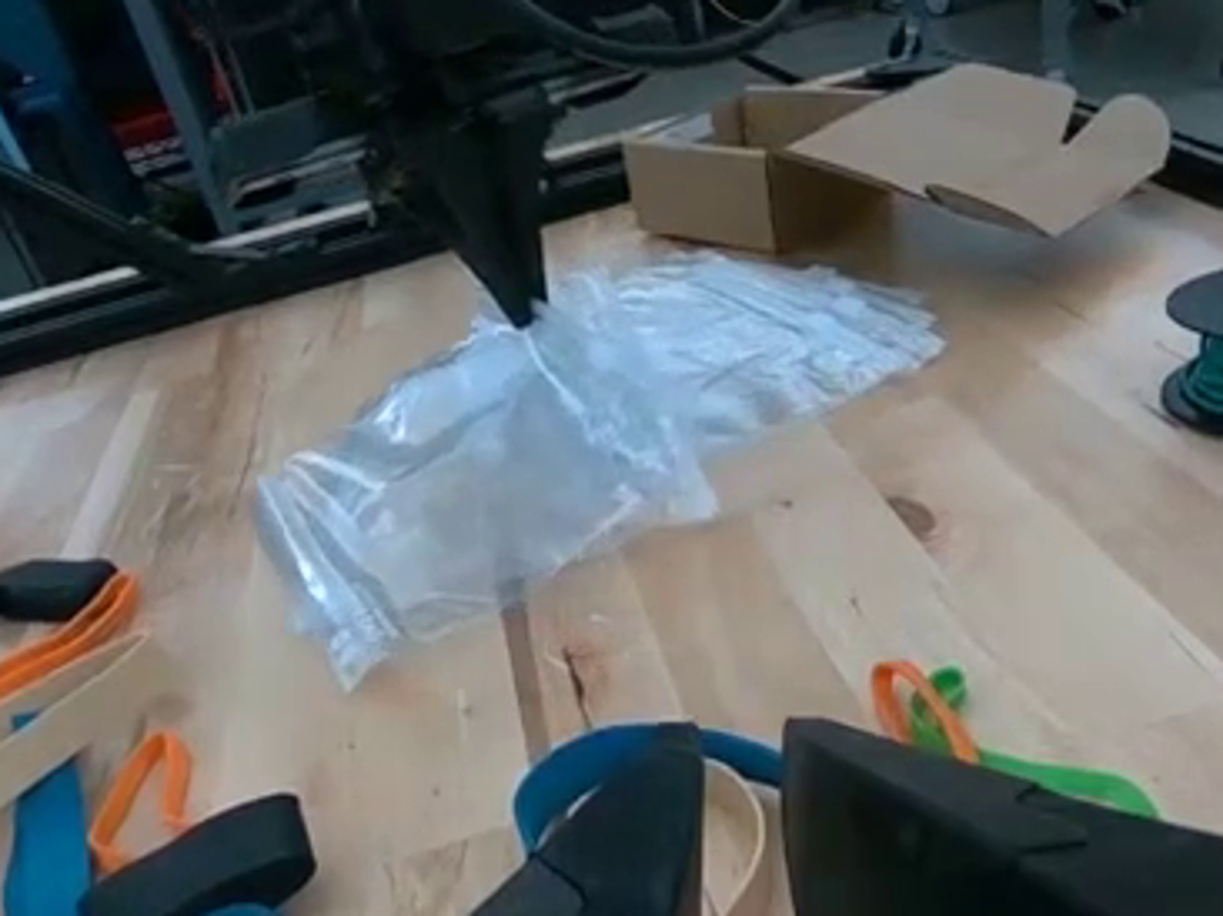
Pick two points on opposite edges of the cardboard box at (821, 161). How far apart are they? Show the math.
Real span: about 27.0 cm
Edge pixels: (630, 173), (1167, 140)
Span in the image = sqrt((1167 - 630)^2 + (173 - 140)^2) = 538 px
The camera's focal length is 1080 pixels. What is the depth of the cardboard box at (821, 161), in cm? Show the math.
Distance = focal length * real span / span in the image = 1080 * 27.0 / 538 = 54.2 cm
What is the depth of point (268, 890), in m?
0.258
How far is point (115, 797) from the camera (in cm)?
30.9
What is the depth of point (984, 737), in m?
0.264
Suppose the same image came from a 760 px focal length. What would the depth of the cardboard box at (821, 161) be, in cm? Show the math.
Distance = focal length * real span / span in the image = 760 * 27.0 / 538 = 38.1 cm
